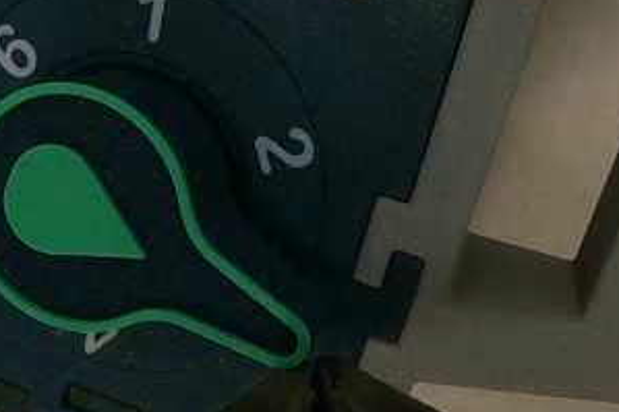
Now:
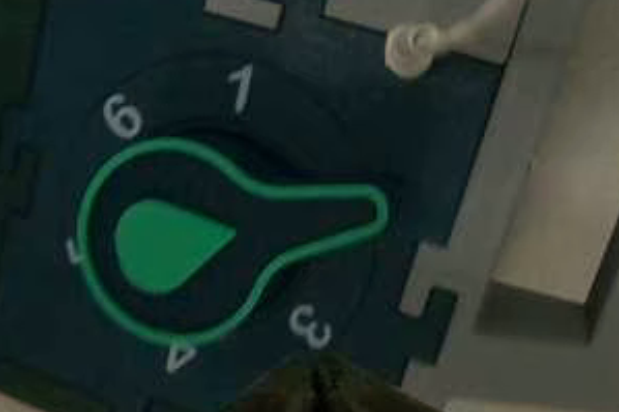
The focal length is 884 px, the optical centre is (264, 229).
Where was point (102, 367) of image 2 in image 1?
[11, 348]
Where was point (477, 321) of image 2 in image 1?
[447, 292]
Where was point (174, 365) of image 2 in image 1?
[93, 346]
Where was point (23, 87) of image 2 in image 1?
out of view
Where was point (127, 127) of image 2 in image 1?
[20, 64]
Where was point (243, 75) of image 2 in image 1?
out of view
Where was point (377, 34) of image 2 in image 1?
out of view
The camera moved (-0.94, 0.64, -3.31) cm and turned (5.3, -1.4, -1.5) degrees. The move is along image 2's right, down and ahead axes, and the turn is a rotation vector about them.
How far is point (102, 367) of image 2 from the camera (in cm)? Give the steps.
Match in image 1: (11, 348)
Lens distortion: small
Without the rotation = (11, 348) rotated by (-5.3, 1.4, 1.5) degrees = (26, 425)
Disparity in x = 26 − 102 = -76 px
Pixels from centre = 26 − 264 = -238 px
Depth = (focal length × move right − pixels from centre × move ahead) ÷ disparity = (884 × (-0.94) − (-238) × (-3.31)) ÷ (-76) = (-830.96 − 787.78) ÷ (-76) = -1618.74 ÷ (-76) = 21.3 cm
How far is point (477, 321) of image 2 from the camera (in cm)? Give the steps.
Match in image 1: (447, 292)
Lens distortion: small
Without the rotation = (447, 292) rotated by (-5.3, 1.4, 1.5) degrees = (469, 381)
Disparity in y = 381 − 321 = 60 px
Pixels from centre = 381 − 229 = 152 px
Depth = (focal length × move down − pixels from centre × move ahead) ÷ disparity = (884 × 0.64 − 152 × (-3.31)) ÷ 60 = (565.76 − (-503.12)) ÷ 60 = 1068.88 ÷ 60 = 17.8 cm
